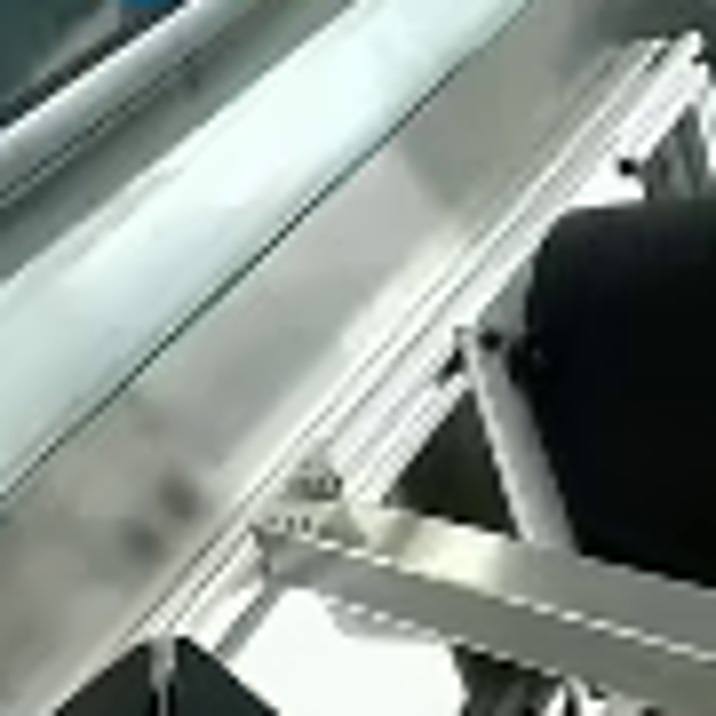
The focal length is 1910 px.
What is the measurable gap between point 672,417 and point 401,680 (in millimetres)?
115

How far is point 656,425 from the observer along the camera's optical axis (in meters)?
0.596

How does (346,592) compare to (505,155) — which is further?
(505,155)

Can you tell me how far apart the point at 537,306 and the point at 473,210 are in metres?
0.047

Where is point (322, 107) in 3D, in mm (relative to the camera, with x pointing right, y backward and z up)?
(-11, -555, 72)

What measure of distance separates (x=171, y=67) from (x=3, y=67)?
0.067m

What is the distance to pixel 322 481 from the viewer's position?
19.92 inches

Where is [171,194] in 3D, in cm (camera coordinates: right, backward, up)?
(-4.8, -49.0, 4.2)

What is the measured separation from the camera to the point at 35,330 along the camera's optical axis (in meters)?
0.442

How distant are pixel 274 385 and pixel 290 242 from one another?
1.60 inches

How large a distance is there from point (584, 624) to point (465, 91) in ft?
0.871

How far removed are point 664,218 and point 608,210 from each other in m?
0.025

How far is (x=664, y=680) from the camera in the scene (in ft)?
1.324

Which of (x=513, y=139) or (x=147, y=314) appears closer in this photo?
(x=147, y=314)

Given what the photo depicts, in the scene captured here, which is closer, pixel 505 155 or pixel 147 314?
pixel 147 314

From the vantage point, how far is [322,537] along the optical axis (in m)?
0.475

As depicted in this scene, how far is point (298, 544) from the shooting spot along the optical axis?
0.475 meters

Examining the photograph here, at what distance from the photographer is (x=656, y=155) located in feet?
2.418

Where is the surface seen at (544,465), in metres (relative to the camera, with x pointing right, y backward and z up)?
(0.059, -0.613, -0.034)

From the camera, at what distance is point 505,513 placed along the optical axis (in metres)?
0.600

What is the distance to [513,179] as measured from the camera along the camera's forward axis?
66.6 centimetres
